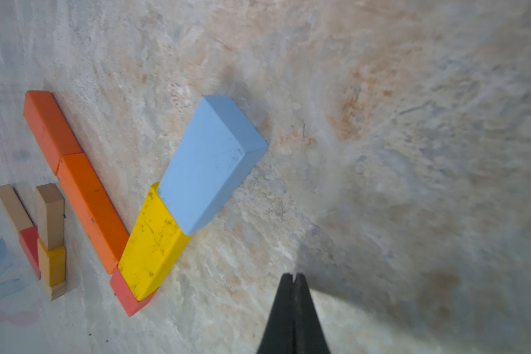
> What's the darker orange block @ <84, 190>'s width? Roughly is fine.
The darker orange block @ <84, 190>: about 3 centimeters.
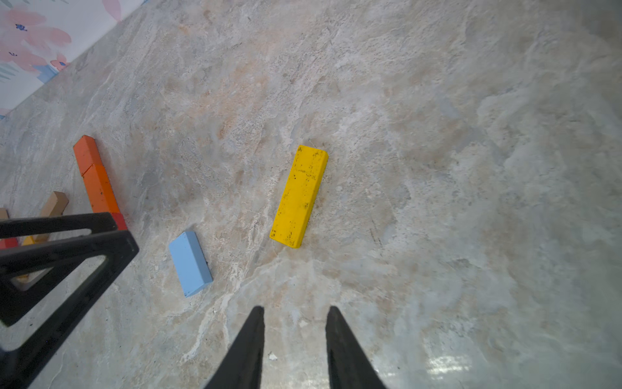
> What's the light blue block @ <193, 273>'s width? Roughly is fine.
The light blue block @ <193, 273>: about 3 centimeters.
